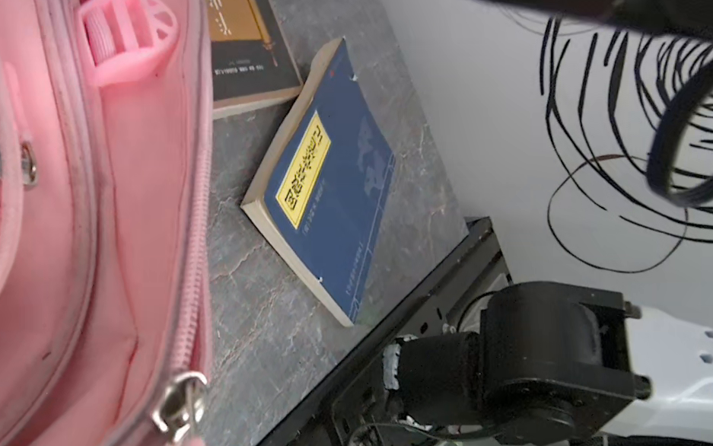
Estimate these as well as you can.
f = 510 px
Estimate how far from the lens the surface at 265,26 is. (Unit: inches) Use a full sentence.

The surface at 265,26 has a depth from the camera of 16 inches.

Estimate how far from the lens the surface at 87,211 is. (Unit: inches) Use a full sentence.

The surface at 87,211 has a depth from the camera of 5 inches.

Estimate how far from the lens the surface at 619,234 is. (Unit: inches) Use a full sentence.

The surface at 619,234 has a depth from the camera of 26 inches.

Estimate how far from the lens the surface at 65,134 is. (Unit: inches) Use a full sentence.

The surface at 65,134 has a depth from the camera of 6 inches.

